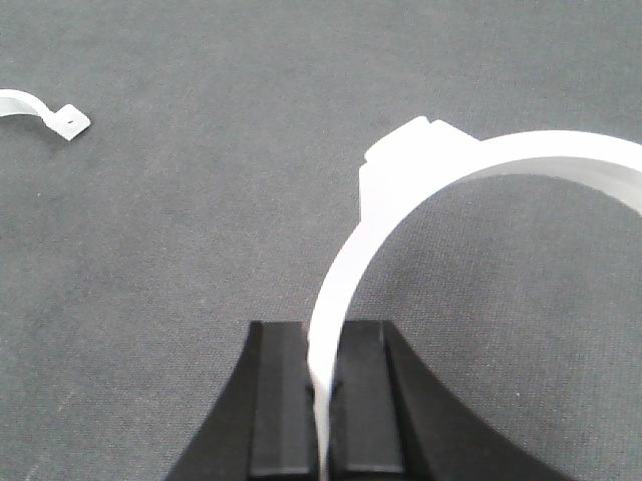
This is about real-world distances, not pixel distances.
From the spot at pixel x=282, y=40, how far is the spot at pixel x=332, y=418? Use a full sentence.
The direct distance between the spot at pixel x=282, y=40 and the spot at pixel x=332, y=418 works out to 419 millimetres.

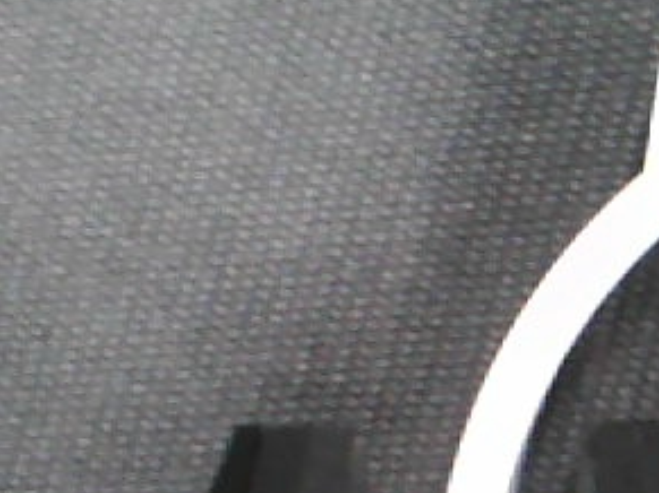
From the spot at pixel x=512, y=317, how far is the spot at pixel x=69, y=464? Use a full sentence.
The direct distance between the spot at pixel x=512, y=317 and the spot at pixel x=69, y=464 works out to 59 millimetres.

